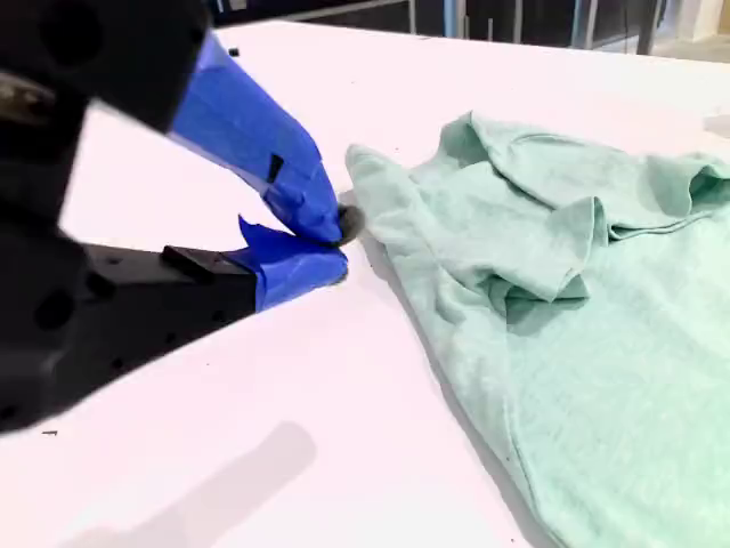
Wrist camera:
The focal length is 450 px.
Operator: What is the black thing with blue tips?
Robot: A robot gripper
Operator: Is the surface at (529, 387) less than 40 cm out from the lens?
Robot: yes
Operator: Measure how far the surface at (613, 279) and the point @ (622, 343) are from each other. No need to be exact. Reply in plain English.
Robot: Somewhere around 4 cm.
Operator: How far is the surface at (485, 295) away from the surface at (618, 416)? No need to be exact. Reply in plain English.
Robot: approx 7 cm
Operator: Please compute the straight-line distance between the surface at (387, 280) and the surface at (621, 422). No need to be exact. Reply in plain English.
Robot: My estimate is 12 cm.
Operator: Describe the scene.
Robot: A black gripper with blue tape on its fingertips reaches in from the left over a white table. Its closed tips are next to a rumpled, pale green piece of fabric lying on the right. Dark shapes and a bit of floor are visible in the background beyond the table.
